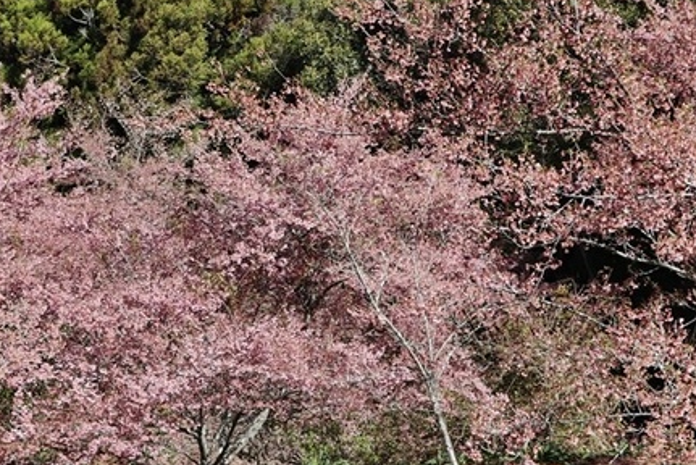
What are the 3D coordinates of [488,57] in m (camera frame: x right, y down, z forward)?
(1.59, -2.02, 10.67)

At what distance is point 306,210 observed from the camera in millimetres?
8697

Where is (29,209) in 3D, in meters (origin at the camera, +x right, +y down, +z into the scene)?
(-3.98, -0.29, 11.41)

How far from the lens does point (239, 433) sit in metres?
10.6

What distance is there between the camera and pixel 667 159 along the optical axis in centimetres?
496

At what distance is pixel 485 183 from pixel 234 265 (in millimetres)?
3275

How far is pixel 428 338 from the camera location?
768 cm

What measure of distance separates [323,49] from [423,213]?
6412 mm

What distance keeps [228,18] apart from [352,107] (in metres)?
8.34

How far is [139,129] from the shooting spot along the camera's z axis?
1523 cm

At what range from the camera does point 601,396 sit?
6.11 metres

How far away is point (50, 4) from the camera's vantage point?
19099 millimetres

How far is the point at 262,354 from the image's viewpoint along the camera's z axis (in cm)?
867

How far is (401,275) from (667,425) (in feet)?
11.5

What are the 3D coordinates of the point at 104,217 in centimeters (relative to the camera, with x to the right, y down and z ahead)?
(-299, -19, 1128)

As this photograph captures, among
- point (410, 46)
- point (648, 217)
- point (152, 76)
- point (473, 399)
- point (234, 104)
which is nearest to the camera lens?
point (648, 217)

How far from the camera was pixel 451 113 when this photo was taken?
1124 cm

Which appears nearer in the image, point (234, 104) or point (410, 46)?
point (410, 46)

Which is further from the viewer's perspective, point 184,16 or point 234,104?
point 184,16

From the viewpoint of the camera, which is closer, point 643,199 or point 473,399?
point 643,199

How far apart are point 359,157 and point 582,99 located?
3.59 m

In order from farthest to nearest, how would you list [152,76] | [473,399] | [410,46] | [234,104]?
1. [152,76]
2. [234,104]
3. [410,46]
4. [473,399]

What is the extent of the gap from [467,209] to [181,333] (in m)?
3.07
